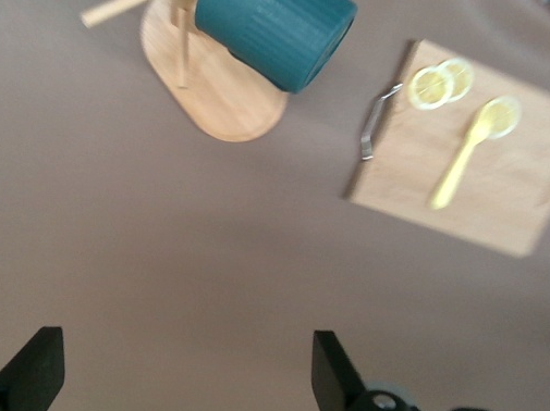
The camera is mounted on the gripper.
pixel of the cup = (272, 11)
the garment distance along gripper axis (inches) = not in view
